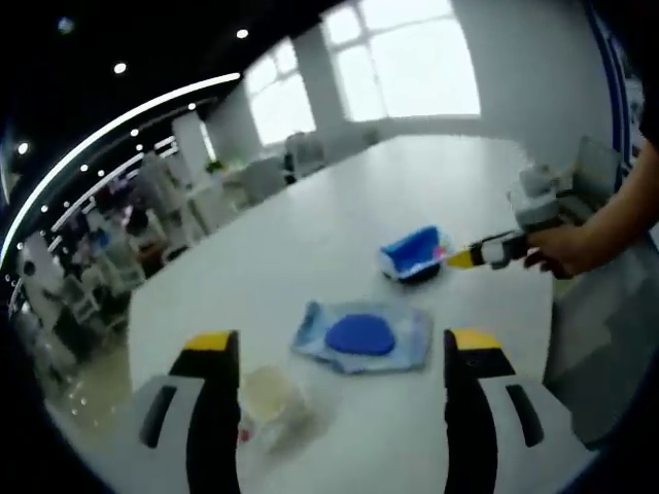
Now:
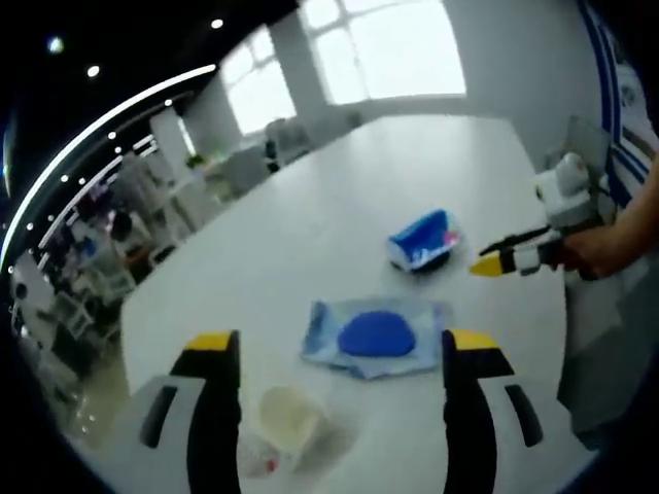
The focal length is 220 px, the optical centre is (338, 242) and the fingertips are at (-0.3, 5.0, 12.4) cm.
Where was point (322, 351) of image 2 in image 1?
[310, 344]
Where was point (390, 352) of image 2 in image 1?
[371, 351]
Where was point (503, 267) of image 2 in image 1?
[473, 260]
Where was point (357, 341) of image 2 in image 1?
[343, 338]
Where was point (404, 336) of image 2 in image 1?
[385, 337]
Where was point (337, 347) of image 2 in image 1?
[324, 342]
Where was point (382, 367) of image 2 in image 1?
[360, 364]
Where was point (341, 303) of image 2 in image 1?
[333, 304]
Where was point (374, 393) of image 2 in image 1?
[352, 386]
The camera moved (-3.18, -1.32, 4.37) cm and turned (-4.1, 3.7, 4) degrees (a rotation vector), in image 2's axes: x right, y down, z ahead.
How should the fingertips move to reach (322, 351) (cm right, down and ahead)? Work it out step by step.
In image 1: (310, 344)
Lens distortion: small
With the camera's turn undone = (310, 344) rotated by (4.1, -3.7, -4) degrees = (303, 328)
Shift in y = 328 − 351 = -23 px
Pixels from centre = 328 − 242 = 86 px
Depth = (focal length × move down − pixels from centre × move ahead) / shift = (220 × (-1.32) − 86 × 4.37) / (-23) = (-290.4 − 375.82) / (-23) = -666.22 / (-23) = 29.0 cm
Right of the camera ≈ -2.3 cm
Down from the camera ≈ 15.8 cm
From the fingertips = (right, down, depth) − fingertips = (-2.3, 15.8, 29.0) − (-0.3, 5.0, 12.4) = (-2.0, 10.8, 16.6) cm
Would the fingertips close on that exact spot? no
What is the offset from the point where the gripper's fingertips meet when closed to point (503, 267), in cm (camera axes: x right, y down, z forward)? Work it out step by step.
In image 1: (473, 260)
Lens distortion: too large to triangulate
Depth by eye ≈ 21.0 cm
Right of the camera ≈ 20.0 cm
Down from the camera ≈ 3.0 cm
From the fingertips = (right, down, depth) − fingertips = (20.0, 3.0, 21.0) − (-0.3, 5.0, 12.4) = (20.3, -2.0, 8.6) cm
Would the fingertips close on that exact spot? no
